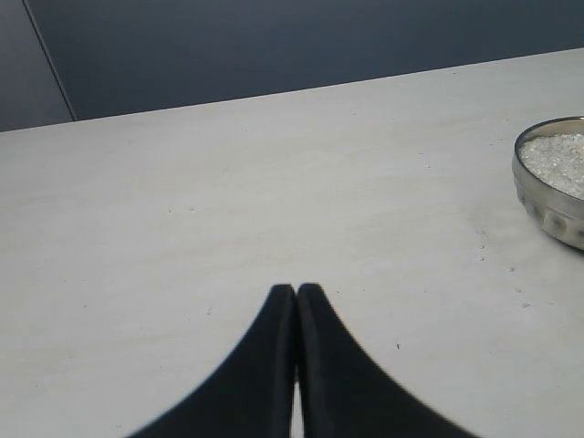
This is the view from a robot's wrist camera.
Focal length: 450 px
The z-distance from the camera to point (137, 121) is 66.9 cm.
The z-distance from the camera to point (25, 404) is 29.9 cm.
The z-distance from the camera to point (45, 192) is 52.4 cm.
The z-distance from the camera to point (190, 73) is 91.9 cm.
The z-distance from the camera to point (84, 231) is 45.4 cm.
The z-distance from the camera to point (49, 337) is 34.5 cm.
